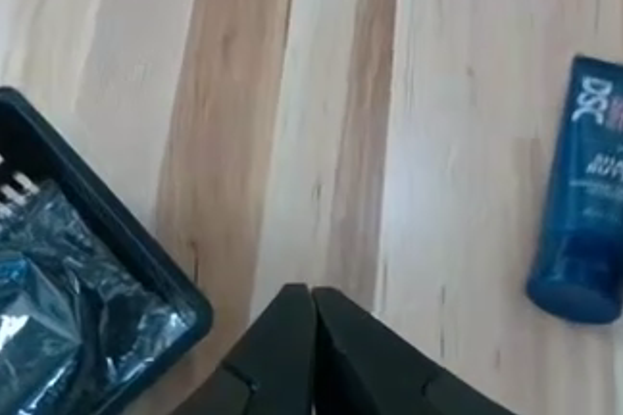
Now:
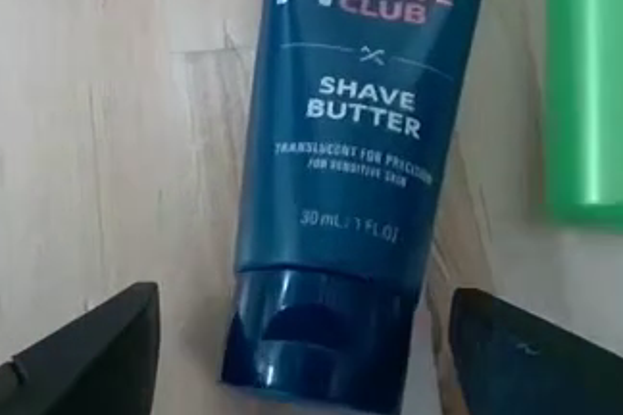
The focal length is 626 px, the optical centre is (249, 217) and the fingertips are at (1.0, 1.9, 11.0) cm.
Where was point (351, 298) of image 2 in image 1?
[601, 248]
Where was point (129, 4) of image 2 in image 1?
[486, 111]
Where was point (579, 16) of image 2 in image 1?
out of view
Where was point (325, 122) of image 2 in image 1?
[596, 174]
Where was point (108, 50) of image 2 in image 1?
[473, 131]
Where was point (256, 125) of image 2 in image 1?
[556, 172]
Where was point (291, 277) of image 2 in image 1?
[571, 237]
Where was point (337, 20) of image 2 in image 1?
[605, 130]
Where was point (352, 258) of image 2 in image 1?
[605, 231]
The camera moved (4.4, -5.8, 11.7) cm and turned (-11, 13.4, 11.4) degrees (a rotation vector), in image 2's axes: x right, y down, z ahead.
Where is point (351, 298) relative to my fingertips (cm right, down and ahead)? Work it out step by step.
Same point in image 1: (601, 248)
Lens distortion: small
Without the rotation = (601, 248) rotated by (11, -13.4, -11.4) degrees = (421, 79)
Parallax in y = 79 - 298 = -219 px
Pixels from centre = 79 - 217 = -138 px
Depth = (focal length * move down - pixels from centre * move ahead) / parallax = (626 * (-5.8) - (-138) * 11.7) / (-219) = (-3630.8 - (-1614.6)) / (-219) = -2016.2 / (-219) = 9.2 cm
Right of the camera = (x - centre x) * depth / focal length = (351 - 249) * 9.2 / 626 = 1.5 cm
Down from the camera = (y - centre y) * depth / focal length = (298 - 217) * 9.2 / 626 = 1.2 cm
Offset = (right, down, depth) - fingertips = (1.5, 1.2, 9.2) - (1.0, 1.9, 11.0) = (0.5, -0.7, -1.8) cm
Is that point where the fingertips would close? maybe
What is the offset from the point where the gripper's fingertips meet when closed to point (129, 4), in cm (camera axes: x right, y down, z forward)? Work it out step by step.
Same point in image 1: (486, 111)
Lens distortion: small
Without the rotation = (486, 111) rotated by (11, -13.4, -11.4) degrees = (302, -40)
Parallax in x = 302 - 129 = 173 px
Pixels from centre = 302 - 249 = 53 px
Depth = (focal length * move right - pixels from centre * move ahead) / parallax = (626 * 4.4 - 53 * 11.7) / 173 = (2754.4 - 620.1) / 173 = 2134.3 / 173 = 12.3 cm
Right of the camera = (x - centre x) * depth / focal length = (129 - 249) * 12.3 / 626 = -2.4 cm
Down from the camera = (y - centre y) * depth / focal length = (4 - 217) * 12.3 / 626 = -4.2 cm
Offset = (right, down, depth) - fingertips = (-2.4, -4.2, 12.3) - (1.0, 1.9, 11.0) = (-3.4, -6.1, 1.3) cm
Is that point where the fingertips would close? no
